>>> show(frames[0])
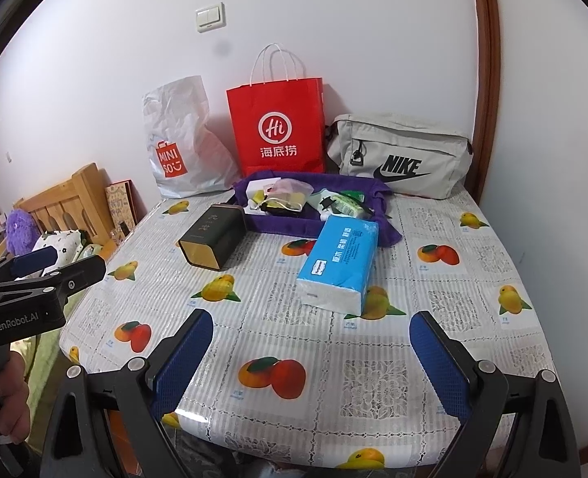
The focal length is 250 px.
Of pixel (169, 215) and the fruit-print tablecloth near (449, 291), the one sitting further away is pixel (169, 215).
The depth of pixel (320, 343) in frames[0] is 31 centimeters.
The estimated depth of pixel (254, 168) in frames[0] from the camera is 67 centimeters.
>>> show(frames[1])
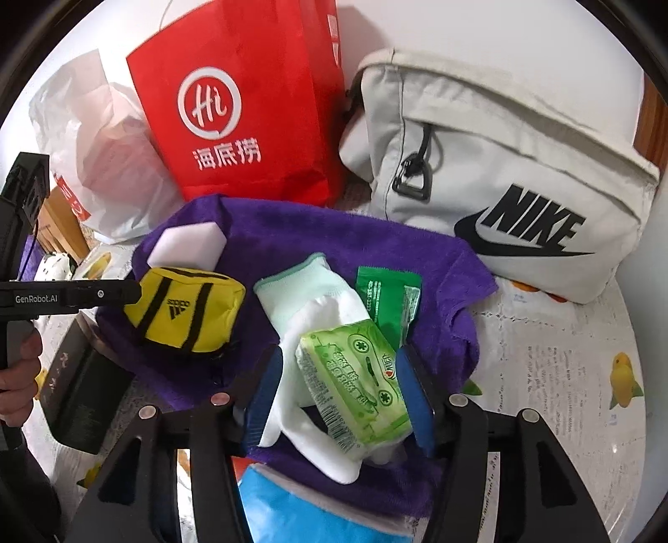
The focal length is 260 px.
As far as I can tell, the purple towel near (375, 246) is 23 centimeters from the camera.
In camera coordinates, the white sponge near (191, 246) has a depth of 21 centimeters.
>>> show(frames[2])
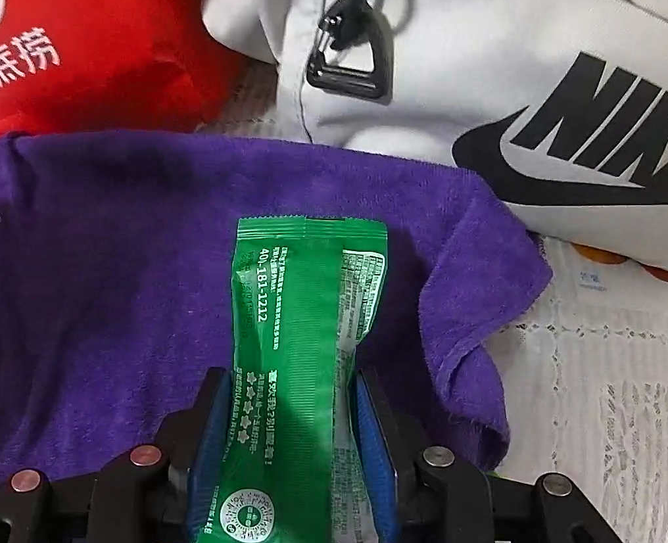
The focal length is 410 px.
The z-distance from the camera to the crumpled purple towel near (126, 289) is 17 centimeters.
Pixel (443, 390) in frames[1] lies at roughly 8 centimeters from the camera.
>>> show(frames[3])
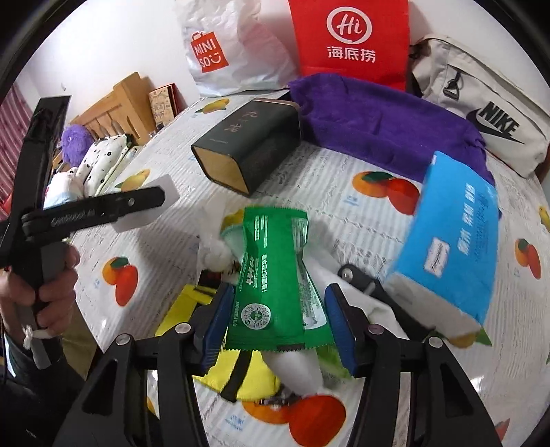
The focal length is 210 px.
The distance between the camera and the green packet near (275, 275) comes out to 12 centimeters.
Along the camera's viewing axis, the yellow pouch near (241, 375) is 12 centimeters out.
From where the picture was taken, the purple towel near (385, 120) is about 28 centimeters away.
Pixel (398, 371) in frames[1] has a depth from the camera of 11 centimeters.
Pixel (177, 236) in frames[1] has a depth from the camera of 23 centimeters.
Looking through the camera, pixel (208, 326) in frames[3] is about 7 centimeters away.
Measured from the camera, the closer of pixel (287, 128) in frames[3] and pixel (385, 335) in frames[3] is pixel (385, 335) in frames[3].
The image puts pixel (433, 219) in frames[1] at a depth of 21 centimeters.
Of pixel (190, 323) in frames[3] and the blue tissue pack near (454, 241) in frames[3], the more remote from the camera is the blue tissue pack near (454, 241) in frames[3].
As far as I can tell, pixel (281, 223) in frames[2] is 14 centimeters from the camera.
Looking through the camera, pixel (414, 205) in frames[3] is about 20 centimeters away.
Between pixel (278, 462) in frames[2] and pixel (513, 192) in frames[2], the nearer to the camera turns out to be pixel (278, 462) in frames[2].
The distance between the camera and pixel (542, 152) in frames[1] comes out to 13 centimeters.
